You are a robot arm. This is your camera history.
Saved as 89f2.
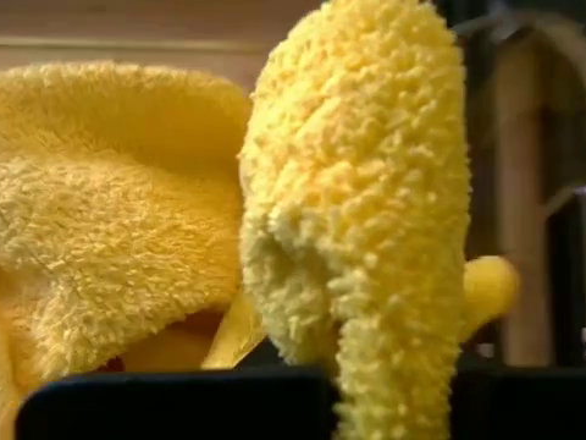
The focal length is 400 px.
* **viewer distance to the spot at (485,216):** 216mm
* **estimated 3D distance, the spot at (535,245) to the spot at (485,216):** 33mm
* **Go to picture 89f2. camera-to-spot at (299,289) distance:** 66mm
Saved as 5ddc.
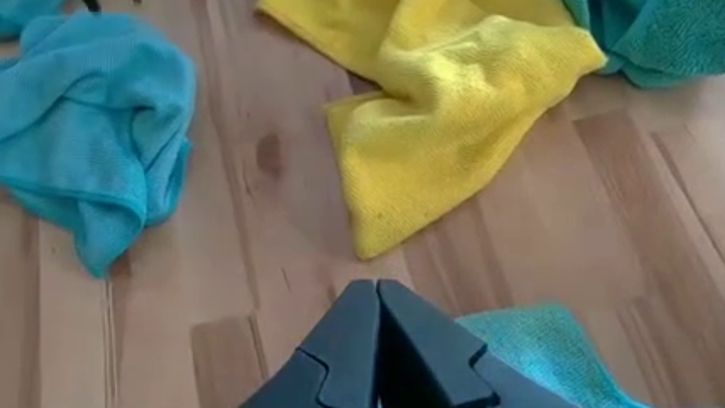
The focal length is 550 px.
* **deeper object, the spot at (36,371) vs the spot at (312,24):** the spot at (312,24)
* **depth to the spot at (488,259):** 332mm
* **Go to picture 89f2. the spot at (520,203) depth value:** 218mm
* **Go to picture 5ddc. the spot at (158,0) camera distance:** 425mm
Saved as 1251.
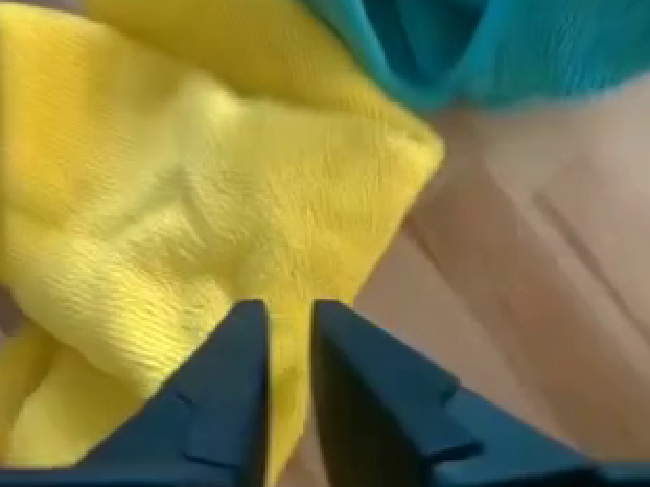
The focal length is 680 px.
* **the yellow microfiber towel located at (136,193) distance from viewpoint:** 204mm
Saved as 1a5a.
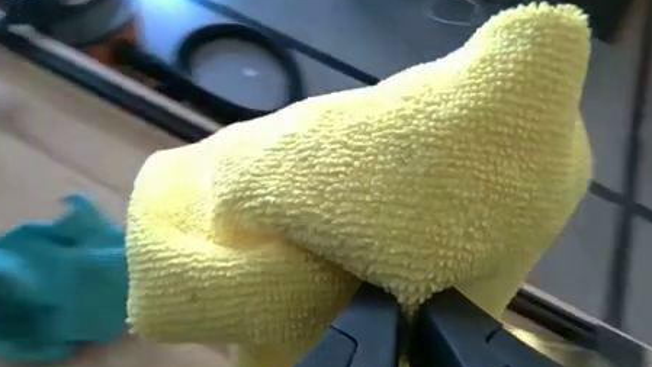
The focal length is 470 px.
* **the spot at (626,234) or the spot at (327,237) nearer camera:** the spot at (327,237)
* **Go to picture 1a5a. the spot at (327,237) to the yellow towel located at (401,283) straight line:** 17mm
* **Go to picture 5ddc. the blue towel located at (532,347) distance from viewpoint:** 280mm
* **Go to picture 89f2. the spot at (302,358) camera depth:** 62mm
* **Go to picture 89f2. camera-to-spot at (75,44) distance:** 217mm
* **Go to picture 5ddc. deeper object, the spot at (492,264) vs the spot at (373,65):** the spot at (373,65)
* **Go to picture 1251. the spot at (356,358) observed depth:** 84mm
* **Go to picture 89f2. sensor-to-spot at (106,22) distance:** 218mm
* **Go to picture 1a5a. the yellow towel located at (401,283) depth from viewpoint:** 89mm
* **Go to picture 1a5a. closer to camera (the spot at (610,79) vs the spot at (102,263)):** the spot at (102,263)
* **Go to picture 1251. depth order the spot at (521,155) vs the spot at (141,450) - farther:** the spot at (521,155)
